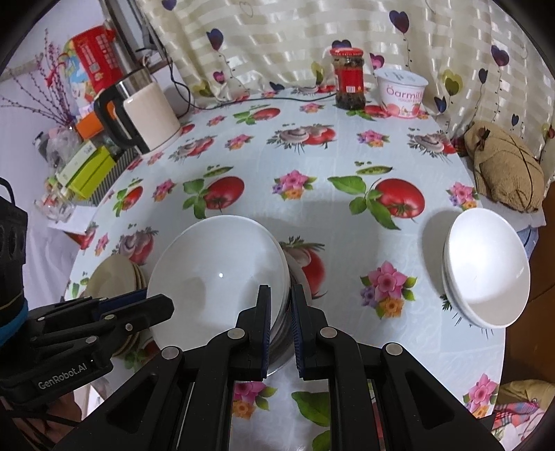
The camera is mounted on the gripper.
How far is point (x=161, y=108) from me, looking through this camera? Round it. approximately 41cm
Not the pixel distance, the real one: how far is point (x=181, y=146) from point (x=165, y=186)? Round it. approximately 14cm
How far apart, point to point, are point (x=210, y=234) and point (x=193, y=372)? Round it. approximately 12cm
I need to know if point (x=165, y=186) is closer than 20cm to the camera. no
Given 9cm, is point (x=210, y=234) nearer the camera than that? no
Quick one: depth of point (x=181, y=146)? Round it. approximately 44cm
Is the gap between the camera and point (x=193, y=372) smaller than 10cm? yes
Give me the range from the camera to point (x=248, y=227). Round it. approximately 15cm
